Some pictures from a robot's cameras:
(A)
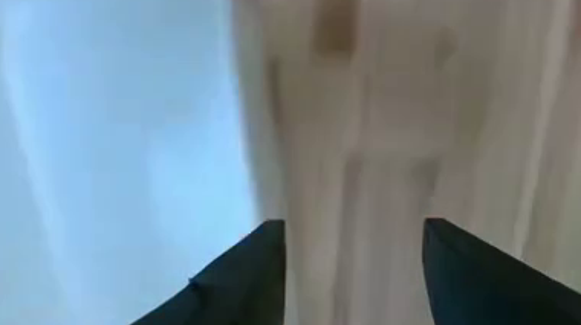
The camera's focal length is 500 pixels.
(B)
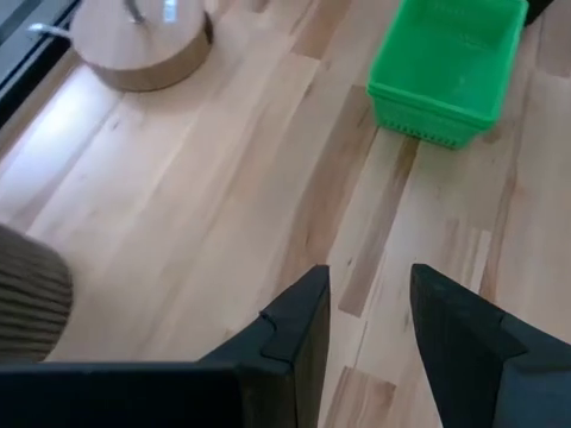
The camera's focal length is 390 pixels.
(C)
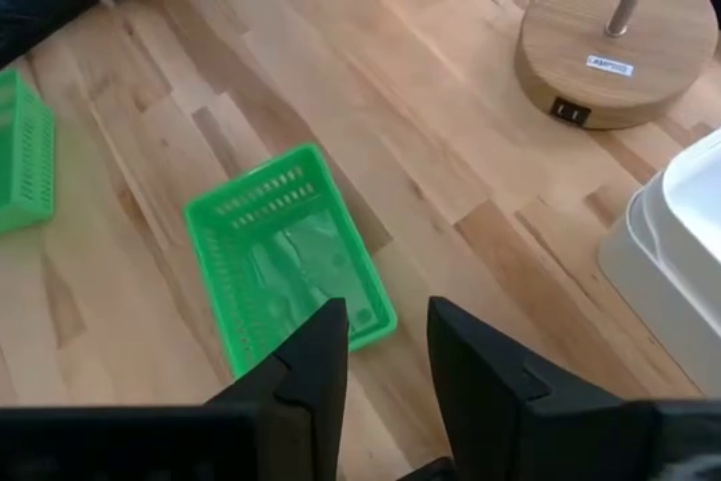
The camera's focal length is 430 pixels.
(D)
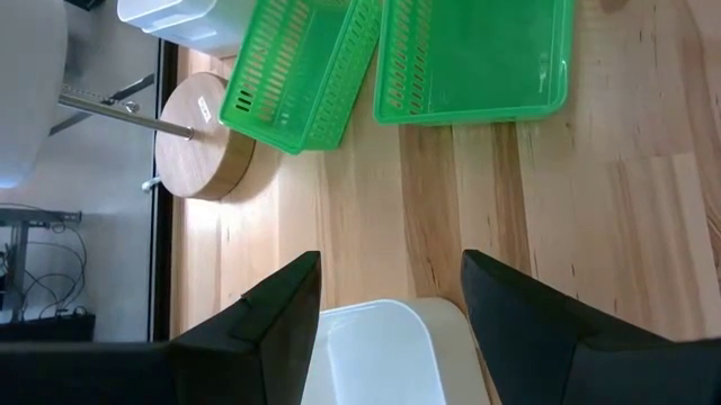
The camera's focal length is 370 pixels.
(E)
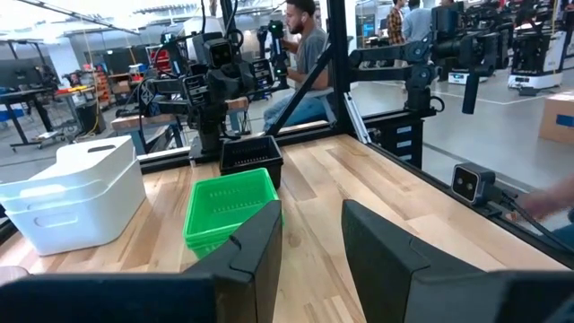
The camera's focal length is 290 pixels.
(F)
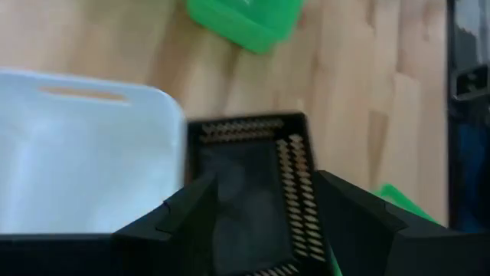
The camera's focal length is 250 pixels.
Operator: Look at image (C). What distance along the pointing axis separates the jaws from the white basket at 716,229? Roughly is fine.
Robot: Approximately 0.14 meters.
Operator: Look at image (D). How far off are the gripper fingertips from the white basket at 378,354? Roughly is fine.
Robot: Estimated at 0.21 meters.
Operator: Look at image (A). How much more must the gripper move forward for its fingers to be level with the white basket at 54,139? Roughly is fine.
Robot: The white basket at 54,139 is 0.14 meters ahead.
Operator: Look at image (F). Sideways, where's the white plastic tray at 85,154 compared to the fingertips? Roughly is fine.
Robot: Roughly 0.16 meters left for the white plastic tray at 85,154.
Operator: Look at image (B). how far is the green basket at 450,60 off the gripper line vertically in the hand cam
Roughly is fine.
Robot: Go 0.07 meters up.
